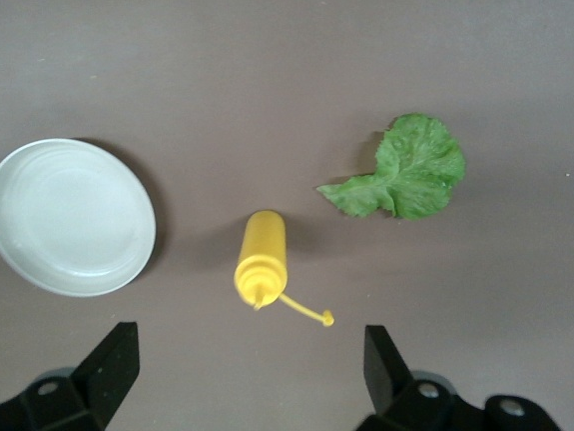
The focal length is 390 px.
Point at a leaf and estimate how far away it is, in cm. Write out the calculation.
Location: (420, 166)
Endpoints: (359, 216), (450, 137)
Apparent span = sqrt((450 - 359)**2 + (216 - 137)**2) = 121 px
True span ~ 14.0 cm
Distance from the camera = focal length * true span / apparent span = 390 * 14.0 / 121 = 45.1 cm
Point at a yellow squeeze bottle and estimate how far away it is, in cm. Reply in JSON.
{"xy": [261, 276], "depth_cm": 33.6}
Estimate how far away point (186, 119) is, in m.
0.445
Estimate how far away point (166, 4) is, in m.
0.410
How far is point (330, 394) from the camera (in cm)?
55.6
